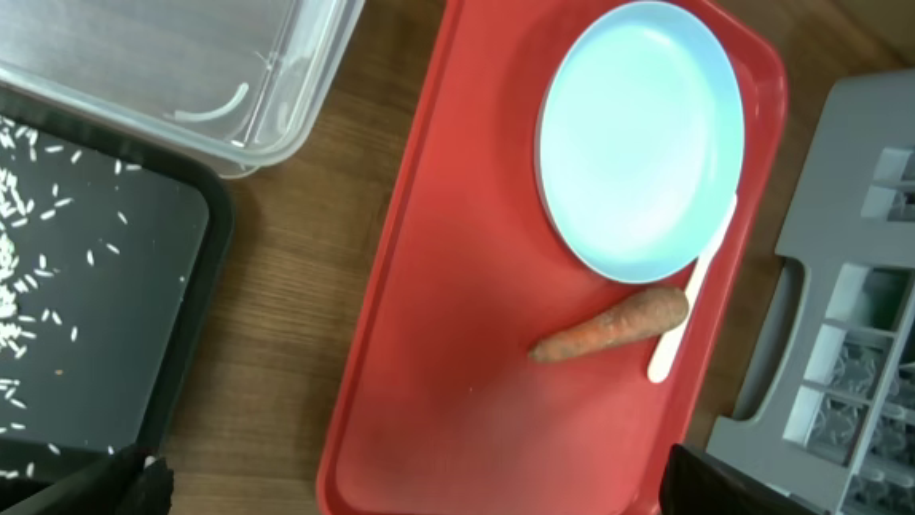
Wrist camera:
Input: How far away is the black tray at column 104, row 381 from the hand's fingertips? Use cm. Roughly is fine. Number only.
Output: 22
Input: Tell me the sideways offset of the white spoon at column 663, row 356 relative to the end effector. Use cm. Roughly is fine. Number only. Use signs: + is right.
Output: 19
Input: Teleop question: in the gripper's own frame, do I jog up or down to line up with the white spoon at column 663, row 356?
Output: down
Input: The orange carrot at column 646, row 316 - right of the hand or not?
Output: yes
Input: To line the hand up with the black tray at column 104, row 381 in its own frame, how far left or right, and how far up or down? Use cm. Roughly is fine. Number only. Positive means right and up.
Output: [-16, -8]
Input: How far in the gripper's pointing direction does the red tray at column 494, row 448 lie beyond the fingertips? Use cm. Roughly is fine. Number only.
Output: 20
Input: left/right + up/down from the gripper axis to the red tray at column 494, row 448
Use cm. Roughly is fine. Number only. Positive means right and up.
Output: [6, -19]
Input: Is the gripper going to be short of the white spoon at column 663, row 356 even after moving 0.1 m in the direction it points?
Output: yes
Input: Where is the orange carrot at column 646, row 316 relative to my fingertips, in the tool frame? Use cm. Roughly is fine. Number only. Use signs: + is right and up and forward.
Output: [16, -10, 24]
